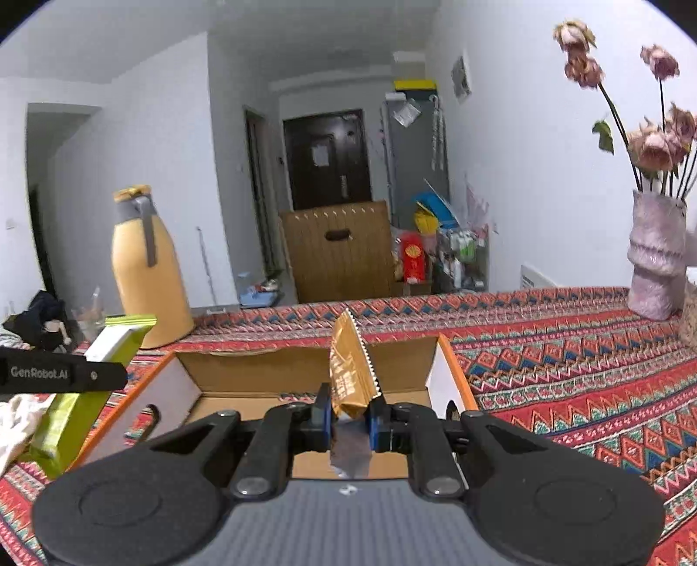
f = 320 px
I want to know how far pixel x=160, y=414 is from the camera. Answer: The camera is separated from pixel x=160, y=414 by 0.31 meters.
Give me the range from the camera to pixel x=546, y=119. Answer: Along the camera's viewing axis, pixel x=546, y=119 is 0.91 meters out.
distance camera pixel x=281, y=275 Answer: From the viewpoint of this photo, pixel x=281, y=275 is 3.86 meters away.
